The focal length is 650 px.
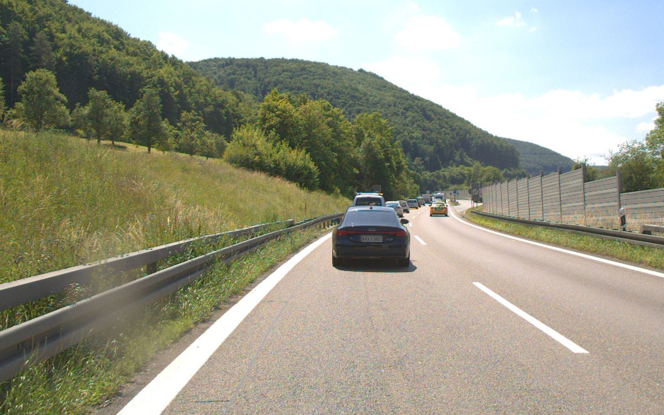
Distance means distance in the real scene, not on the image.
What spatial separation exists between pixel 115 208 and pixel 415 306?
34.1 ft

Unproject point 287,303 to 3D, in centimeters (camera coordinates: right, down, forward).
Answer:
(-66, 136, 981)

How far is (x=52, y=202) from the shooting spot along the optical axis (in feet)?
46.7

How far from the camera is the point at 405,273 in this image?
1423 centimetres

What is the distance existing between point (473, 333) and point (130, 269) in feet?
13.0

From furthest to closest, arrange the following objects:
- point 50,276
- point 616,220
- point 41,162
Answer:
point 616,220 > point 41,162 > point 50,276

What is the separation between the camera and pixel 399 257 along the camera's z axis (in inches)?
577

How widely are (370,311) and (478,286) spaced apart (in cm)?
348

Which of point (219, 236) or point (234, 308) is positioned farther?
point (219, 236)

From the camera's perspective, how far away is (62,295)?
230 inches

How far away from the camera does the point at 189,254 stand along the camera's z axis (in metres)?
9.62

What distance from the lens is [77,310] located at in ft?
17.4

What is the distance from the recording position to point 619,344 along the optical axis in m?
7.15

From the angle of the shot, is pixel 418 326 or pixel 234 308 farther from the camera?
pixel 234 308

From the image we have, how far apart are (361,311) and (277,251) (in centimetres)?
762

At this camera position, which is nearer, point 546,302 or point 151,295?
point 151,295

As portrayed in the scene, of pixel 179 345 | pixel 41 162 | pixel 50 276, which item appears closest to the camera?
pixel 50 276

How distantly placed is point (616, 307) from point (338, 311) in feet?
13.7

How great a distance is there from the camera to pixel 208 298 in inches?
342

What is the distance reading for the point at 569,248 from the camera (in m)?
21.7

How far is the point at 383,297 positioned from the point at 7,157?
11321mm

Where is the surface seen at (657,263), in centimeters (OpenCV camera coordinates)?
(801, 131, 1582)

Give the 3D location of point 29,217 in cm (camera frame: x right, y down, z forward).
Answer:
(-531, 17, 1170)
